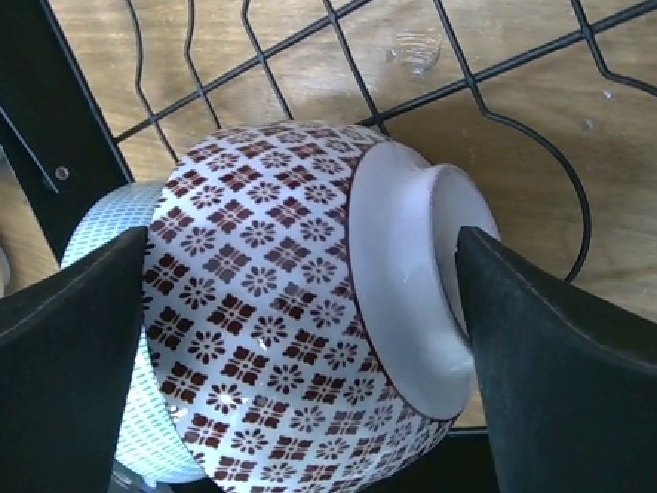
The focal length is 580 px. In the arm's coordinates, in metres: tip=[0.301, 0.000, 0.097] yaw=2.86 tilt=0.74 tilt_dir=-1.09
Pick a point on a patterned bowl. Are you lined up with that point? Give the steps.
Patterned bowl: pixel (281, 309)
Going straight down, the gripper lands at: (305, 240)
Error right in the image ≈ 0.008 m (measured in the arm's xy plane; from this camera angle, the point appears left of the landing spot)
Error up in the image ≈ -0.004 m
Image right, in the arm's axes = (cos(yaw), sin(yaw)) = (cos(2.86), sin(2.86)) = (-0.961, 0.278)
Image up, in the arm's axes = (-sin(yaw), cos(yaw)) = (-0.278, -0.961)
Move = error right · image right + error up · image up = 0.008 · (-0.961, 0.278) + (-0.004) · (-0.278, -0.961) = (-0.007, 0.006) m
New position = tip + move = (0.301, 0.000) + (-0.007, 0.006) = (0.294, 0.006) m
Distance to move = √((-0.007)² + 0.006²) = 0.009 m
Lined up (within 0.02 m)? 0.009 < 0.02, so yes
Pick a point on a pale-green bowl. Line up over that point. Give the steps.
Pale-green bowl: pixel (153, 435)
Going straight down, the gripper lands at: (305, 240)
Error right in the image ≈ -0.039 m
Error up in the image ≈ -0.063 m
Image right, in the arm's axes = (cos(yaw), sin(yaw)) = (cos(2.86), sin(2.86)) = (-0.961, 0.278)
Image up, in the arm's axes = (-sin(yaw), cos(yaw)) = (-0.278, -0.961)
Move = error right · image right + error up · image up = -0.039 · (-0.961, 0.278) + (-0.063) · (-0.278, -0.961) = (0.055, 0.050) m
New position = tip + move = (0.301, 0.000) + (0.055, 0.050) = (0.356, 0.050) m
Distance to move = √(0.055² + 0.050²) = 0.074 m
Lined up before the move (within 0.02 m)? 0.074 ≥ 0.02, so no
